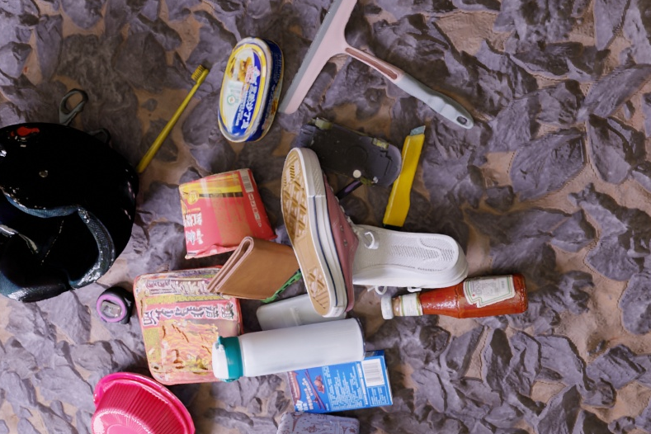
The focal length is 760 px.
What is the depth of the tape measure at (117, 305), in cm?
122.5
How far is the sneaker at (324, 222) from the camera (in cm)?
105.8
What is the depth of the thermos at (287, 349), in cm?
112.7
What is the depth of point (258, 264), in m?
1.06
